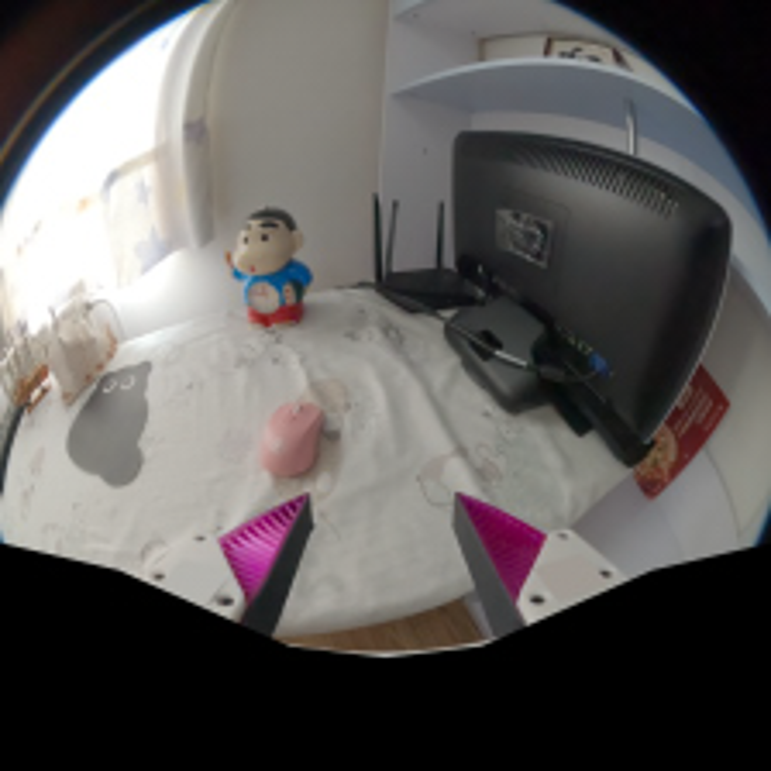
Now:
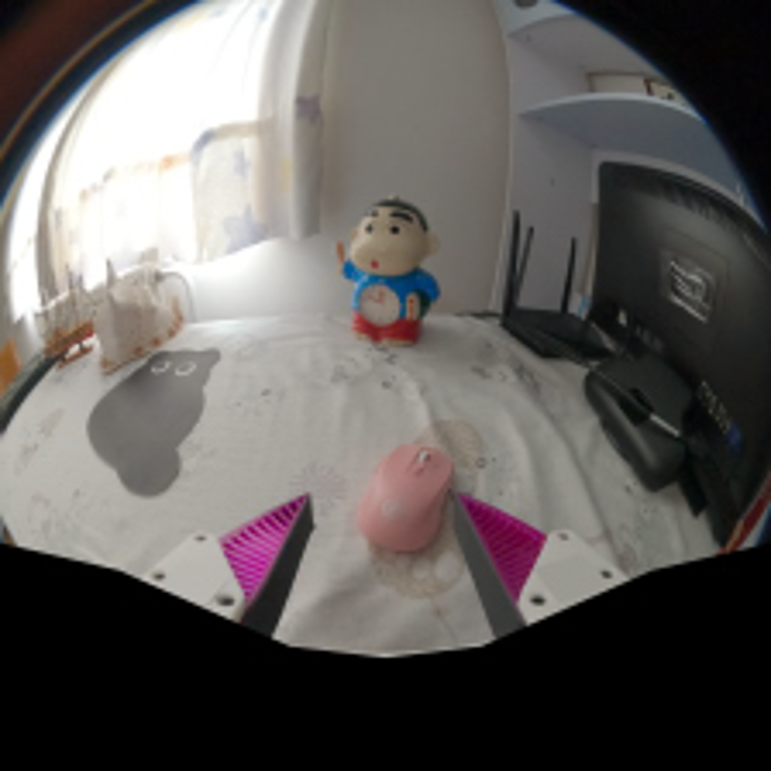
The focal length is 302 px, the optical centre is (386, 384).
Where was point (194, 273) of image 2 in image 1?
[117, 297]
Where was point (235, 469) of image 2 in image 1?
[179, 447]
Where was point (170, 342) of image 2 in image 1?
[111, 363]
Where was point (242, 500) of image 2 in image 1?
[187, 466]
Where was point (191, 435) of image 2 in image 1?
[144, 431]
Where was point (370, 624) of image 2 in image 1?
hidden
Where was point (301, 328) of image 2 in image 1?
[208, 327]
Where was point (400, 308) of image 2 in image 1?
[280, 297]
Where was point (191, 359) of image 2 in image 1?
[130, 374]
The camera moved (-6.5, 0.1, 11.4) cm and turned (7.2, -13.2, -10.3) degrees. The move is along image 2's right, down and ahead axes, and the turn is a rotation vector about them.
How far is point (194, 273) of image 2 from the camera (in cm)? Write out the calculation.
Match in image 1: (117, 297)
Lens distortion: too large to triangulate
Estimated depth ≈ 66.7 cm
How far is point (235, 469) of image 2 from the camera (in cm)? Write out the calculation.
Match in image 1: (179, 447)
Lens distortion: too large to triangulate
Estimated depth ≈ 26.1 cm
